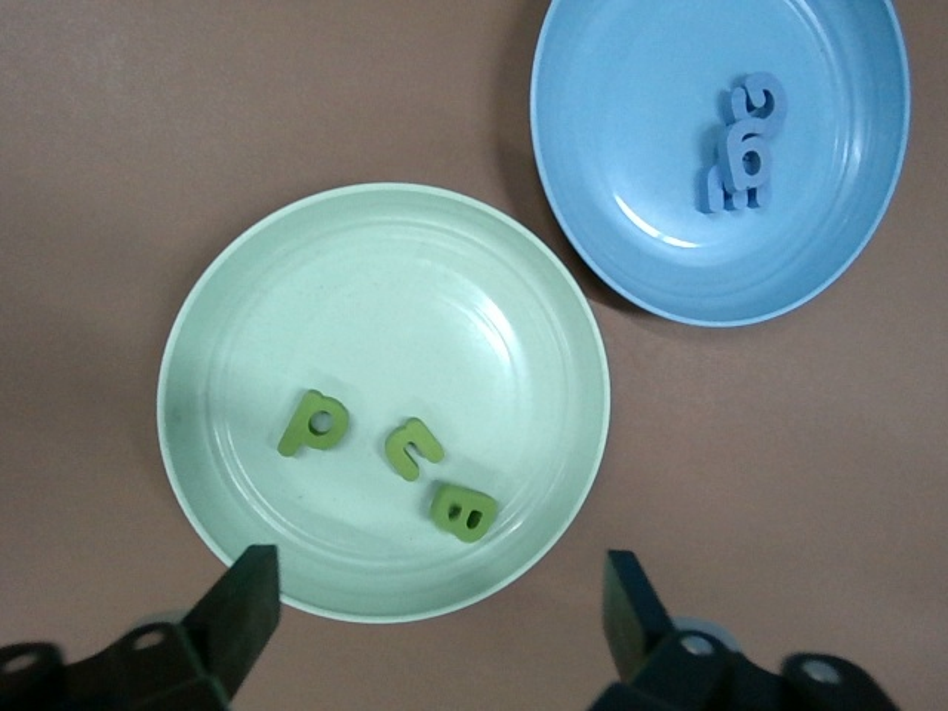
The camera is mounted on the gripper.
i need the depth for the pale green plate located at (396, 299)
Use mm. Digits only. 265
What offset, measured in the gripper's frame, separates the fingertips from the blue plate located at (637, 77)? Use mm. right by 86, then up by 187, then forward by 124
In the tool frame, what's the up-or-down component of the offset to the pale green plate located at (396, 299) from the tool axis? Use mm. up by 82
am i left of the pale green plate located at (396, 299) Nope.
